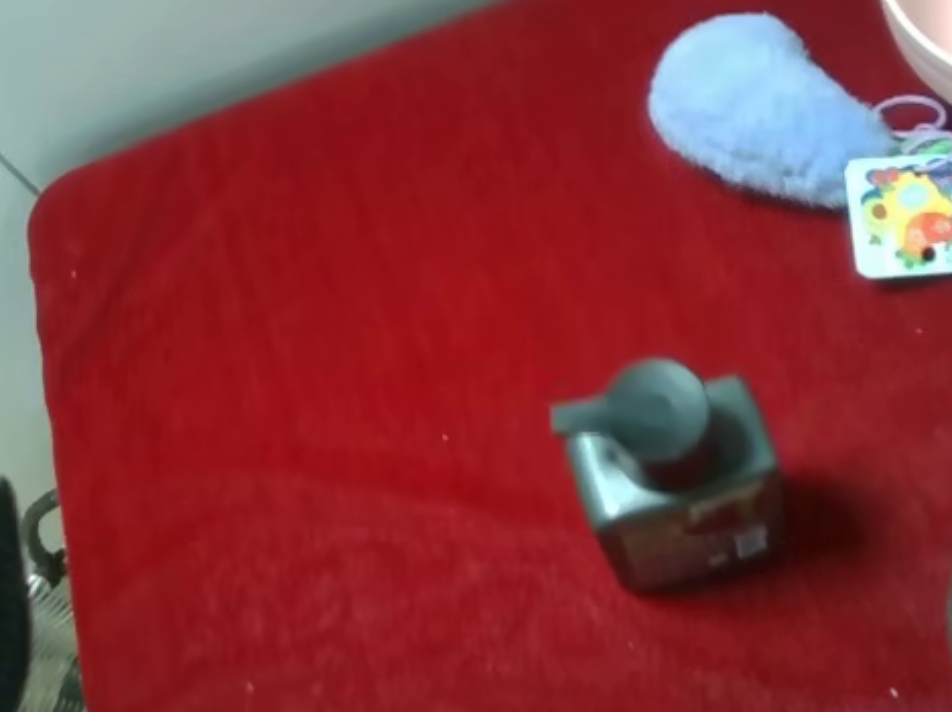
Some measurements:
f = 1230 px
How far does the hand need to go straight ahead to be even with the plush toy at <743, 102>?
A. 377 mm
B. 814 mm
A

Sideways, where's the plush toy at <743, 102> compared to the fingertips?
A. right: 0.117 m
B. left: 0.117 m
A

